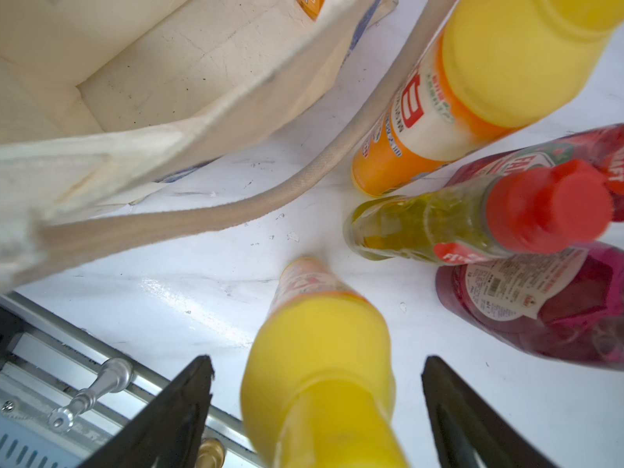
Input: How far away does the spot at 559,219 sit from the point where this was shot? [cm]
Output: 8.3
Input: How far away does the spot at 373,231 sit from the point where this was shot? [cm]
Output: 17.8
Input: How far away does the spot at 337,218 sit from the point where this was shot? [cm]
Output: 28.5
